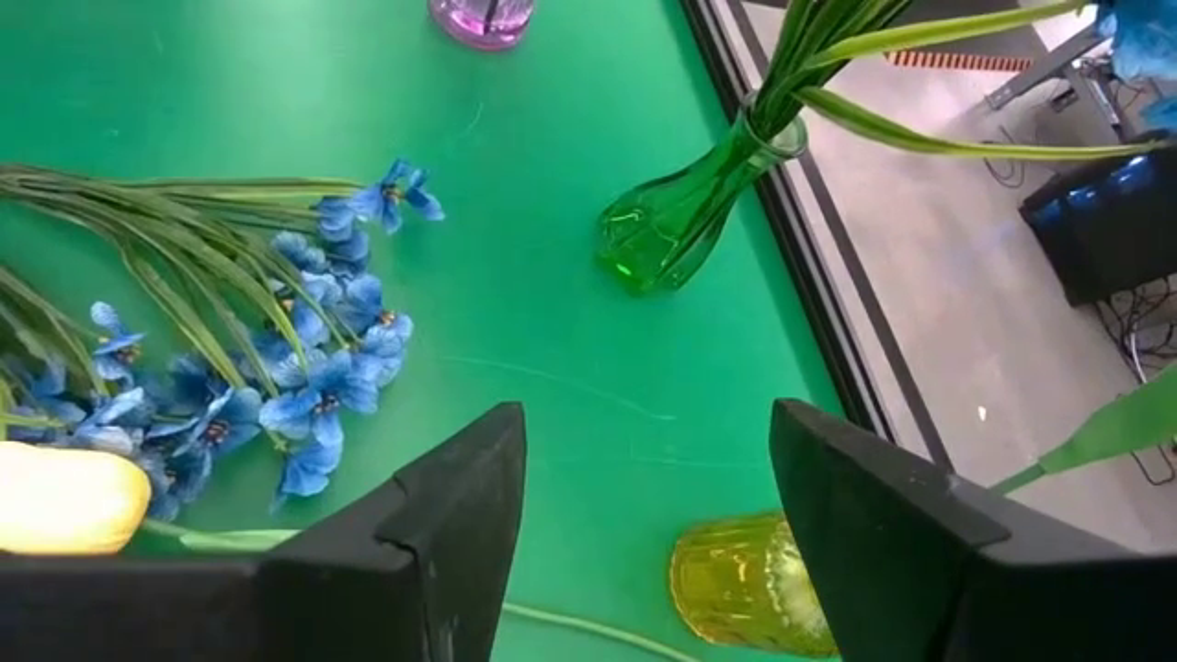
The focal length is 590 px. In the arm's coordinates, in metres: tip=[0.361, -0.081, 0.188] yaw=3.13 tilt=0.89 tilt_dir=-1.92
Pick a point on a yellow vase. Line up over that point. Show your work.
Yellow vase: at (747, 587)
Where the gripper would land: (447, 539)
Gap right in the picture: about 0.119 m
Gap up in the picture: about -0.021 m
Picture right, in the arm's axes = (cos(yaw), sin(yaw)) = (cos(3.13), sin(3.13)) = (-1.000, 0.012)
Picture up, in the arm's axes = (-sin(yaw), cos(yaw)) = (-0.012, -1.000)
Move = gap right * picture right + gap up * picture up = 0.119 * (-1.000, 0.012) + (-0.021) * (-0.012, -1.000) = (-0.119, 0.022) m
Goal = tip + move = (0.361, -0.081) + (-0.119, 0.022) = (0.242, -0.059) m
Distance to move = sqrt((-0.119)^2 + 0.022^2) = 0.121 m
Already lined up (within 0.02 m)? 0.121 >= 0.02, so no
